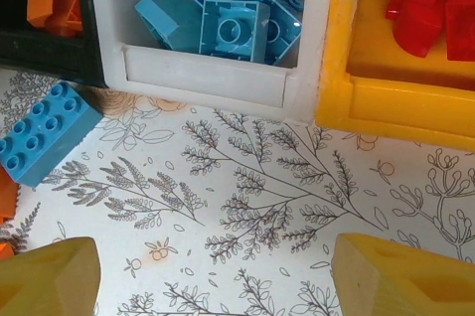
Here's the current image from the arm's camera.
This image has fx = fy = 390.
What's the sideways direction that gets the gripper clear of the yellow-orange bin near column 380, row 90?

left

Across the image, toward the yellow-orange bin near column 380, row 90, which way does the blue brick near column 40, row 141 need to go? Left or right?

right

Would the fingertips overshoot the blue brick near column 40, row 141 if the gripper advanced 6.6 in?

yes

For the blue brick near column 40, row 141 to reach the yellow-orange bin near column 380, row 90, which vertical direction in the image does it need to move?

up

